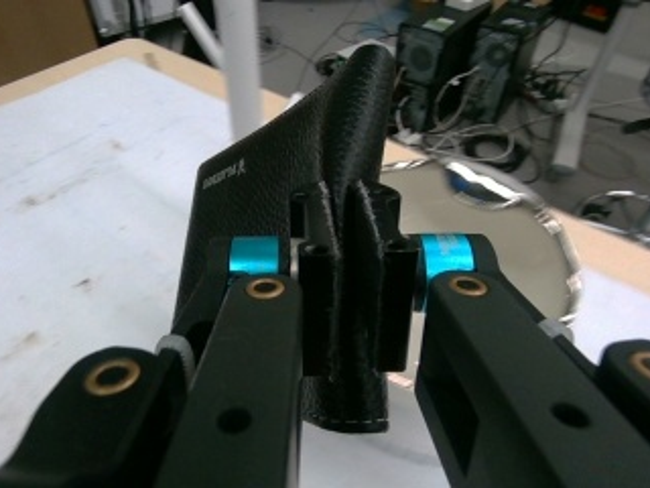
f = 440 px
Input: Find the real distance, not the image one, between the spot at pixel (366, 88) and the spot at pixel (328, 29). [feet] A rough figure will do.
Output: 8 ft.
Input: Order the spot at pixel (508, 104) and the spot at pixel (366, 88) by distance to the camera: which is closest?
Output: The spot at pixel (366, 88).
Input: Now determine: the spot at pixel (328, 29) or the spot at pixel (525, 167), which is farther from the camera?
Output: The spot at pixel (328, 29).
